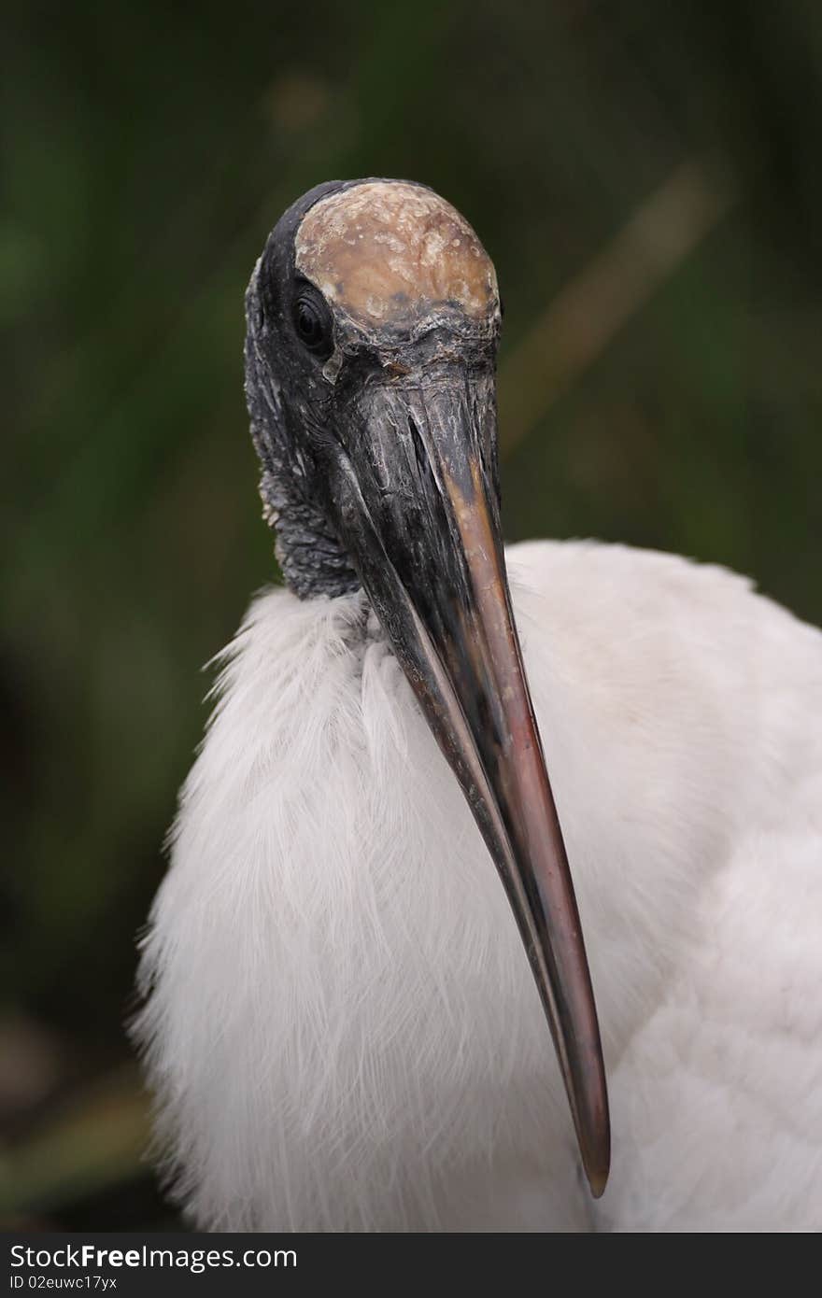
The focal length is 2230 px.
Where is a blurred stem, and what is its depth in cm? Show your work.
Location: (608, 293)
Opposite edges: (502, 449), (715, 169)
Apparent size = sqrt((715 - 502)^2 + (449 - 169)^2) = 352 px
Real size ≈ 12.0 cm
Depth = focal length * real size / apparent size = 2230 * 12.0 / 352 = 76.0 cm
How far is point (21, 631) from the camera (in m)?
0.77
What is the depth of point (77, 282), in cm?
74.0
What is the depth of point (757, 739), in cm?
51.8
